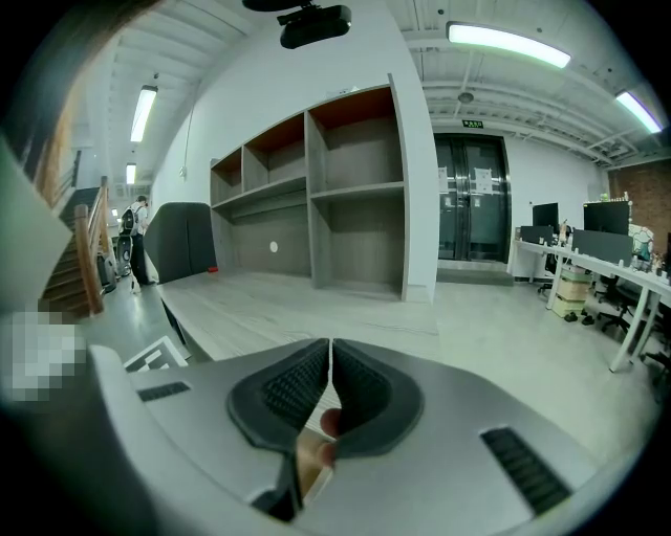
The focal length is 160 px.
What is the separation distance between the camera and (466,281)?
6.987 feet

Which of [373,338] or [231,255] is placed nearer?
[373,338]

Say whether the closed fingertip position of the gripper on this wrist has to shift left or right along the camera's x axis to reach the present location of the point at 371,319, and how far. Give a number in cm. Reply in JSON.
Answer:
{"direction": "right", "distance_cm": 8.1}

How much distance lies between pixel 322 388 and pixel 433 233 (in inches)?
18.31

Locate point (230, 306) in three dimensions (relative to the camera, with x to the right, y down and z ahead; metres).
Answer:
(-0.268, 0.109, 0.361)

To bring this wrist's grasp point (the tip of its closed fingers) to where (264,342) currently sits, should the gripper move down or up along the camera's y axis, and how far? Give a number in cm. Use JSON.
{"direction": "down", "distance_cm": 7.8}

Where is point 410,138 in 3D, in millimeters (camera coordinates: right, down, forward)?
(225, -369, 366)

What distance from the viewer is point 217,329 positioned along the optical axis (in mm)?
261

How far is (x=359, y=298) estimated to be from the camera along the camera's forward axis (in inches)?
15.60

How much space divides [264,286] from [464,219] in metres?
3.203

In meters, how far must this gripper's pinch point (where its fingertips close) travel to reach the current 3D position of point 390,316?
0.236

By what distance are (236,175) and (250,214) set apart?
250mm

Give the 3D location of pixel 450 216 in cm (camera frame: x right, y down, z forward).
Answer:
(207.2, -85.4, 239.1)

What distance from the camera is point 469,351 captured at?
892 mm

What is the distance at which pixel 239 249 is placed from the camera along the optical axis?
2.640 ft

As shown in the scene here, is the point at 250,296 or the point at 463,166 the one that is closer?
the point at 250,296

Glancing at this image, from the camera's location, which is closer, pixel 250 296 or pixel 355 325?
pixel 355 325

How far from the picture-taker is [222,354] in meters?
0.198

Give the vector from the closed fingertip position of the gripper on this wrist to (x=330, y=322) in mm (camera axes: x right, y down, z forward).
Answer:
(1, 61, 189)

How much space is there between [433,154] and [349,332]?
51.2 centimetres

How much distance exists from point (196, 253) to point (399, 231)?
39.93 inches

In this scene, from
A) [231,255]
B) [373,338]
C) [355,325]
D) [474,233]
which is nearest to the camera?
[373,338]

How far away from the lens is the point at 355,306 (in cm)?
35.7

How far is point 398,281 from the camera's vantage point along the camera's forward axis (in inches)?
18.66

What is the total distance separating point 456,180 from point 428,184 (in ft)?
9.455

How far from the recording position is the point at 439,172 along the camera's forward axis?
90.05 inches

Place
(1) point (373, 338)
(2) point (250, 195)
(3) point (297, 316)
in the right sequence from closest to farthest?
(1) point (373, 338), (3) point (297, 316), (2) point (250, 195)
